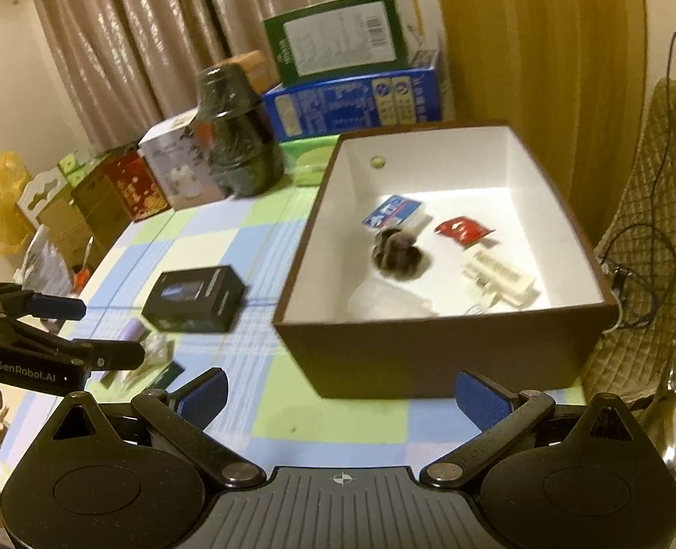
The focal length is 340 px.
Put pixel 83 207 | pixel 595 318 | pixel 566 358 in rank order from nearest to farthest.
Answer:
pixel 595 318, pixel 566 358, pixel 83 207

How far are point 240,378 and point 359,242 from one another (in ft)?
0.78

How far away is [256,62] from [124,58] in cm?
135.7

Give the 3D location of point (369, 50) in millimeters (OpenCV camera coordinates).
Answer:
(45, -322, 427)

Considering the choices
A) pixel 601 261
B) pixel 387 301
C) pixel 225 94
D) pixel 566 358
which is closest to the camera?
pixel 566 358

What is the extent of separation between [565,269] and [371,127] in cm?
36.2

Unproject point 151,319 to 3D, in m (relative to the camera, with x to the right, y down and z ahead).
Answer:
(-0.257, 0.059, 0.429)

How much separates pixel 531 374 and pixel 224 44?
1708 millimetres

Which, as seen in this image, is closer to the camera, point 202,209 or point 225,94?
point 225,94

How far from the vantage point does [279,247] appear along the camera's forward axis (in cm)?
51.7

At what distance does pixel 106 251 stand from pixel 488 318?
144.6 centimetres

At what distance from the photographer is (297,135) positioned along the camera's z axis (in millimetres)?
560

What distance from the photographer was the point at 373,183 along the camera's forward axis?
530 millimetres

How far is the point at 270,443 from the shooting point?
0.29 m

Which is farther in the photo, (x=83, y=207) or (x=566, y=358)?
(x=83, y=207)

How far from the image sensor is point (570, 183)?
717 millimetres

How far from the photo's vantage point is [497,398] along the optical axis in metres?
0.10

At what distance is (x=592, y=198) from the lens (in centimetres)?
73.2

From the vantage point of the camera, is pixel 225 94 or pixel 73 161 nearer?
pixel 225 94

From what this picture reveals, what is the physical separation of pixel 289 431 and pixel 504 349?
0.672ft

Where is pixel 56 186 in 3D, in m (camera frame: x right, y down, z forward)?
(-1.382, -0.452, 1.260)

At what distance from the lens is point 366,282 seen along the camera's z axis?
15.03 inches

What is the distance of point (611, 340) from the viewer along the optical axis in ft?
1.89
